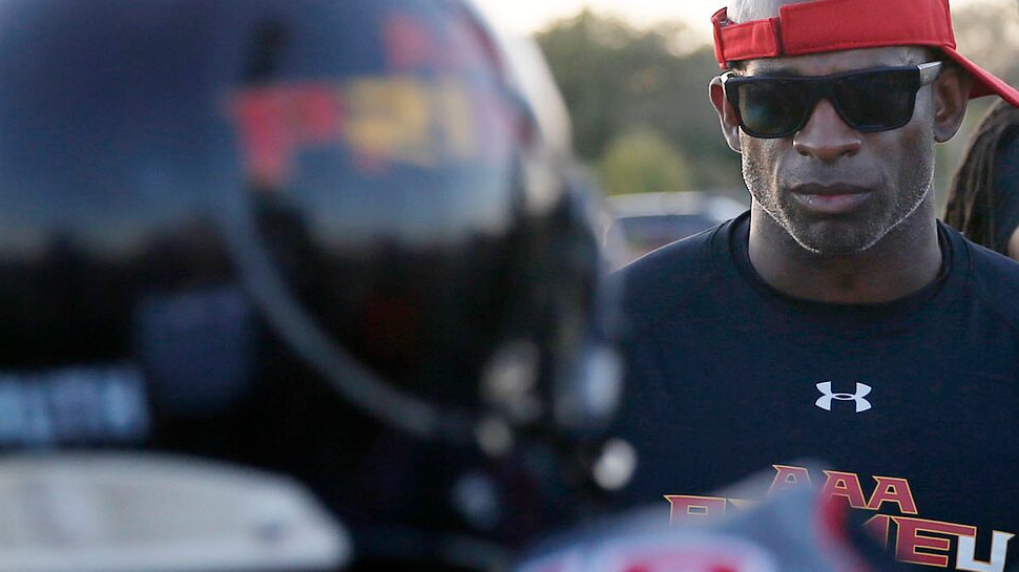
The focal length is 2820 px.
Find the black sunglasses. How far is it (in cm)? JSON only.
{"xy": [841, 92], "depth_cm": 217.5}
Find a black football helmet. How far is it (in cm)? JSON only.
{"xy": [220, 263], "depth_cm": 97.1}
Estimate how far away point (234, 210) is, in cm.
97.5
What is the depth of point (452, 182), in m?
1.010
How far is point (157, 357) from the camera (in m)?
0.966
